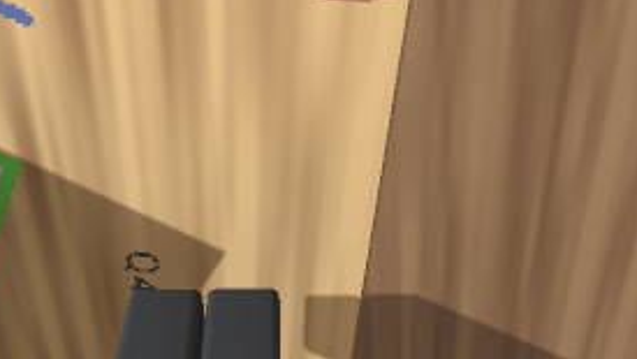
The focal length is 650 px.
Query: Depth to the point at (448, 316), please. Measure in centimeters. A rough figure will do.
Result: 11 cm or so.
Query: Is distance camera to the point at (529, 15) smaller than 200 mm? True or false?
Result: True.
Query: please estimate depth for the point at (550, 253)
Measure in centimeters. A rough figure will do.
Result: Looks like 10 cm.
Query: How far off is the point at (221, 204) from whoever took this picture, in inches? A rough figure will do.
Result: Depth: 4 in.
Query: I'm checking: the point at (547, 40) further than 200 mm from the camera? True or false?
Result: False.
